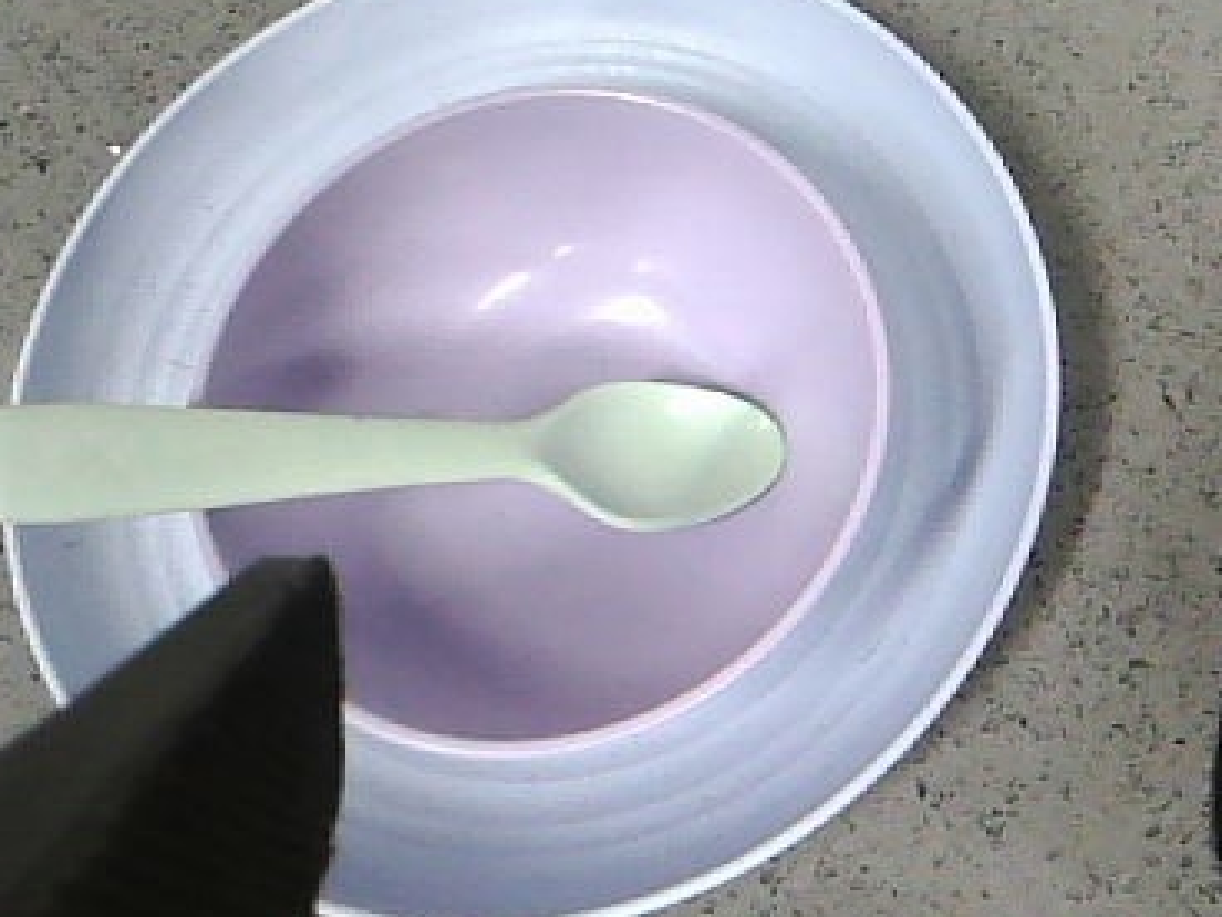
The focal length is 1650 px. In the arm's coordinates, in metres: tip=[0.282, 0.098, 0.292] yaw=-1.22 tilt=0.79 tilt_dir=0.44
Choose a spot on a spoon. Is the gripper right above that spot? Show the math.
Spoon: pixel (652, 456)
Going straight down, the gripper lands at: (870, 881)
Gap right in the image ≈ -0.043 m
Gap up in the image ≈ 0.082 m
Image right, in the arm's axes = (cos(yaw), sin(yaw)) = (cos(-1.22), sin(-1.22)) = (0.344, -0.939)
Image up, in the arm's axes = (-sin(yaw), cos(yaw)) = (0.939, 0.344)
Move = gap right × image right + gap up × image up = -0.043 × (0.344, -0.939) + 0.082 × (0.939, 0.344) = (0.062, 0.069) m
Target = tip + move = (0.282, 0.098) + (0.062, 0.069) = (0.344, 0.167) m
Length of the move = √(0.062² + 0.069²) = 0.093 m
Lined up (within 0.02 m)? 0.093 ≥ 0.02, so no
